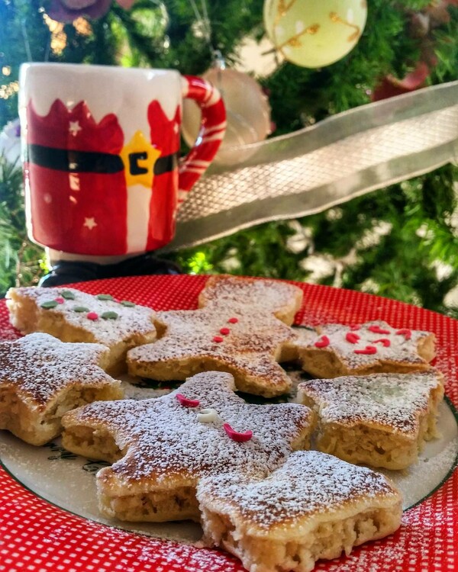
> Could you tell me whether the santa claus mug at [109, 155] would fit into a gap 9 cm wide?
no
> How far is the santa claus mug at [109, 155] away from the mug handle at [205, 132]? Answer in a sentence.
The real-world distance between the santa claus mug at [109, 155] and the mug handle at [205, 132] is approximately 7.0 cm.
> What's the camera's distance to the santa claus mug at [109, 155]? Answer in a sentence.
From where the picture was taken, the santa claus mug at [109, 155] is about 52.3 cm away.
